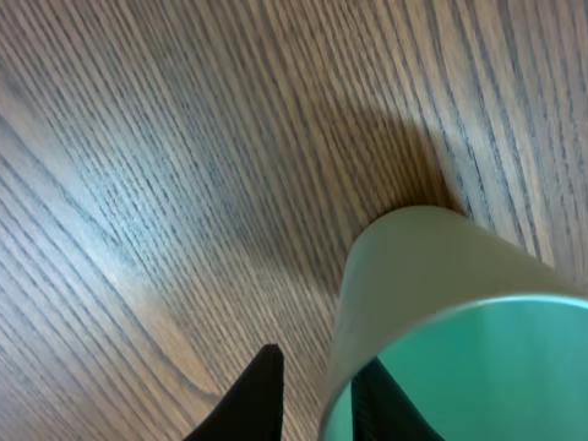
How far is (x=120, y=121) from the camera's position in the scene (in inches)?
5.81

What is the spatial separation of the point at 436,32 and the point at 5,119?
0.155 meters

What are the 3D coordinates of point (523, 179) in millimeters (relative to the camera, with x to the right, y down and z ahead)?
(87, -16, 144)

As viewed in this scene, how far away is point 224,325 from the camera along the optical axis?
0.177 m

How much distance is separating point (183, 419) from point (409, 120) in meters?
0.176

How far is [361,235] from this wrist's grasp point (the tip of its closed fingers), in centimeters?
6.8

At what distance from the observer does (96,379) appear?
0.635 ft

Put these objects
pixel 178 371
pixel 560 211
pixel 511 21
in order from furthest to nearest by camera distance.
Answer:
pixel 178 371 > pixel 560 211 > pixel 511 21

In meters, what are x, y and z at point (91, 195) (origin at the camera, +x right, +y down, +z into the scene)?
(-0.078, -0.010, 0.159)

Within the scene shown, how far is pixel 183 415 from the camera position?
0.199 meters

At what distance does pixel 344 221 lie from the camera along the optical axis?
0.156m

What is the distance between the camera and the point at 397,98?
137mm

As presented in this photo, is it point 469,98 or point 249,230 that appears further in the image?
point 249,230

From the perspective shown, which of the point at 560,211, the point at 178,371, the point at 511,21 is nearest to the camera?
the point at 511,21

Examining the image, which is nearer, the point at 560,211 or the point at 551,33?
the point at 551,33

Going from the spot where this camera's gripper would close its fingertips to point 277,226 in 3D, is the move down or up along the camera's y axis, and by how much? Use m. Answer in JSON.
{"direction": "up", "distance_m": 0.032}

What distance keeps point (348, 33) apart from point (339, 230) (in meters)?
0.071

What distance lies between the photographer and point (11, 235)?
0.168 metres

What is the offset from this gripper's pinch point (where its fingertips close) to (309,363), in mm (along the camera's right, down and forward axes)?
(2, 31, 87)

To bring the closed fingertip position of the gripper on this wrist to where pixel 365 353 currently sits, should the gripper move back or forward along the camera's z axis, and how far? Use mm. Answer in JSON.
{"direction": "back", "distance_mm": 17}

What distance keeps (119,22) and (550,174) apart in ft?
0.531

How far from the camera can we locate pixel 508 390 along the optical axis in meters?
0.127

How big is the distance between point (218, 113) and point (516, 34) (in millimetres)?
105

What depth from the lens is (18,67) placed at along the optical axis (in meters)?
0.143

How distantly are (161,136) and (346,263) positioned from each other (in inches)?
3.38

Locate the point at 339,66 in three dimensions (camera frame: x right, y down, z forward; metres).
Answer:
(0.016, -0.052, 0.135)

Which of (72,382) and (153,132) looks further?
(72,382)
